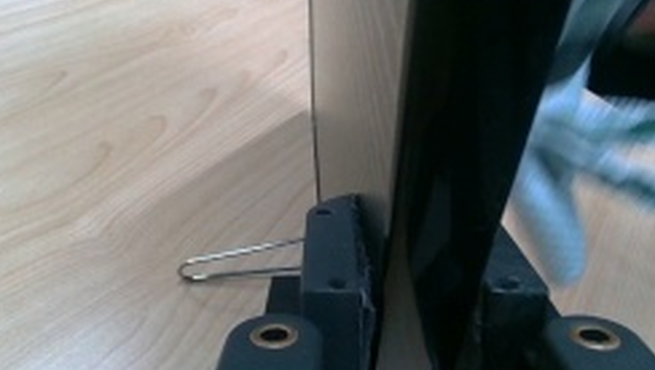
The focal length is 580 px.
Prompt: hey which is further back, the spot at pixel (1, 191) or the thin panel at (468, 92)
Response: spot at pixel (1, 191)

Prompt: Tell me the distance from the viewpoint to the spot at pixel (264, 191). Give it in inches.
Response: 14

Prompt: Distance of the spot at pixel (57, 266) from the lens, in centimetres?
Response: 27

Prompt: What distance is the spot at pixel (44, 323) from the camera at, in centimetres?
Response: 25

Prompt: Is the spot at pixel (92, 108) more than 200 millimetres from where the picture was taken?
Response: yes

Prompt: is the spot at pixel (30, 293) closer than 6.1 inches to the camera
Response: no

